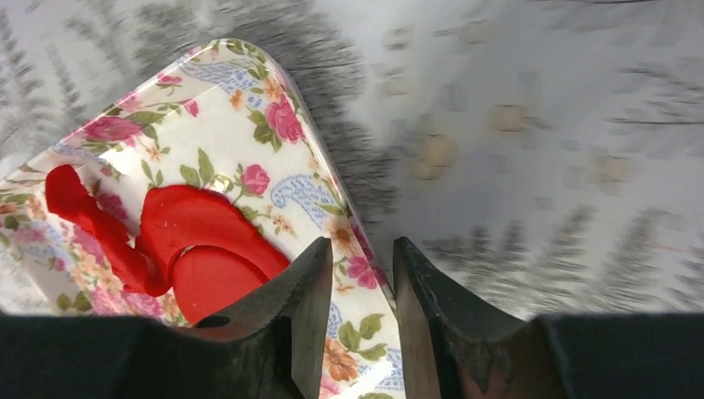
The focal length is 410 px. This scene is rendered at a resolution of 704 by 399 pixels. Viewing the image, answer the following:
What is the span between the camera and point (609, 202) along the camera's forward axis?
11.8 cm

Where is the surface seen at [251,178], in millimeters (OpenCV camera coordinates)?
(-40, -8, 164)

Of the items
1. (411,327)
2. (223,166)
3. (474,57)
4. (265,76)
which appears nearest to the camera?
(411,327)

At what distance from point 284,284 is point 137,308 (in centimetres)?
17.7

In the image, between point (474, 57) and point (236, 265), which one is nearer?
point (474, 57)

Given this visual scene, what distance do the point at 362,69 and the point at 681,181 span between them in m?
0.098

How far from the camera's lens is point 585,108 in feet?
0.364

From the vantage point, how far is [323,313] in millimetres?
125

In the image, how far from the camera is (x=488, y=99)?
0.393 ft

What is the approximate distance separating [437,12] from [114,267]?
0.602 ft

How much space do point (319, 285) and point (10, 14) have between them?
189mm

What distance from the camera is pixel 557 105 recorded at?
0.113 m

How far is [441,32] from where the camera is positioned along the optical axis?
117 millimetres

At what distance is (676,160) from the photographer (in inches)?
4.22

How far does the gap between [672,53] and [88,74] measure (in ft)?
0.694

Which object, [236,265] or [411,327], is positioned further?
[236,265]

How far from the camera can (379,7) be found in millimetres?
121

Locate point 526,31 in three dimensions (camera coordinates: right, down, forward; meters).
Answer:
(0.048, -0.046, 0.109)

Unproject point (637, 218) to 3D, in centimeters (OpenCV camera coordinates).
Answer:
(8.4, 0.6, 11.7)

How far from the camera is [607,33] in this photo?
0.102m

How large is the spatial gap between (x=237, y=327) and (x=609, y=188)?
109 mm

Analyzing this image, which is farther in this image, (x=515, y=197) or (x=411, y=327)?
(x=515, y=197)

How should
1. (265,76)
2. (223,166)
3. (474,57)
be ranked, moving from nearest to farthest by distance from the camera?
(474,57), (265,76), (223,166)
